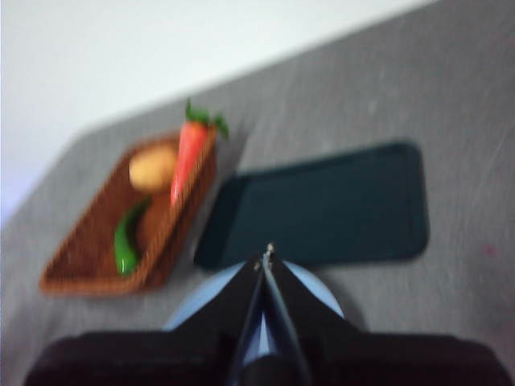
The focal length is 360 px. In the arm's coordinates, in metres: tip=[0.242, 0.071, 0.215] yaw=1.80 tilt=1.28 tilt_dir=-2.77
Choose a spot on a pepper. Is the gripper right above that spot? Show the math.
Pepper: at (127, 239)
Where the gripper would land: below the picture
Gap right in the picture ≈ -0.272 m
Gap up in the picture ≈ 0.247 m
Picture right, in the arm's axes = (cos(yaw), sin(yaw)) = (cos(1.80), sin(1.80)) = (-0.227, 0.974)
Picture up, in the arm's axes = (-sin(yaw), cos(yaw)) = (-0.974, -0.227)
Move = gap right · picture right + gap up · picture up = -0.272 · (-0.227, 0.974) + 0.247 · (-0.974, -0.227) = (-0.179, -0.321) m
Goal = tip + move = (0.242, 0.071) + (-0.179, -0.321) = (0.063, -0.250) m
Length of the move = √((-0.179)² + (-0.321)²) = 0.368 m
Lined up (within 0.02 m)? 0.368 ≥ 0.02, so no
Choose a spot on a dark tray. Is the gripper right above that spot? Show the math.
Dark tray: at (322, 205)
Where the gripper would land: below the picture
Gap right in the picture ≈ -0.009 m
Gap up in the picture ≈ 0.219 m
Picture right, in the arm's axes = (cos(yaw), sin(yaw)) = (cos(1.80), sin(1.80)) = (-0.227, 0.974)
Picture up, in the arm's axes = (-sin(yaw), cos(yaw)) = (-0.974, -0.227)
Move = gap right · picture right + gap up · picture up = -0.009 · (-0.227, 0.974) + 0.219 · (-0.974, -0.227) = (-0.211, -0.058) m
Goal = tip + move = (0.242, 0.071) + (-0.211, -0.058) = (0.031, 0.013) m
Length of the move = √((-0.211)² + (-0.058)²) = 0.219 m
Lined up (within 0.02 m)? 0.219 ≥ 0.02, so no
